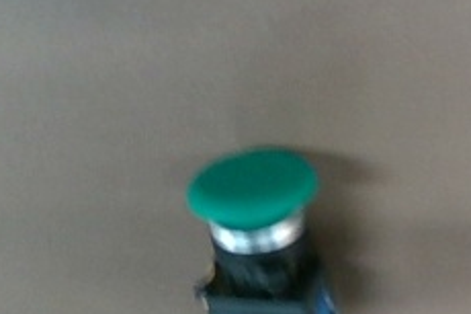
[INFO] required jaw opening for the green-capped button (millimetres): 38
